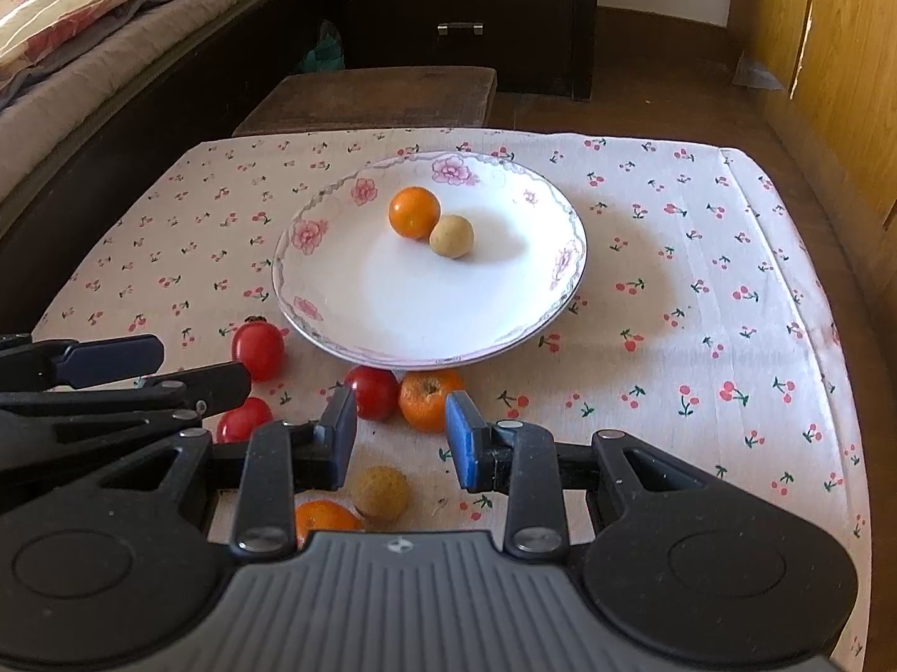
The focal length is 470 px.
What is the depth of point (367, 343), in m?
0.253
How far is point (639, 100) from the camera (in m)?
0.890
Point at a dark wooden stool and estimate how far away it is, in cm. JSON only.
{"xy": [403, 95], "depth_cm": 47.5}
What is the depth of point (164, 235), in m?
0.366
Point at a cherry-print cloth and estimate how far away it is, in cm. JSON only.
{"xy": [696, 339], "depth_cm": 22.6}
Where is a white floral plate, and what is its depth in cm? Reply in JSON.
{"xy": [368, 293], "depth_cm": 28.5}
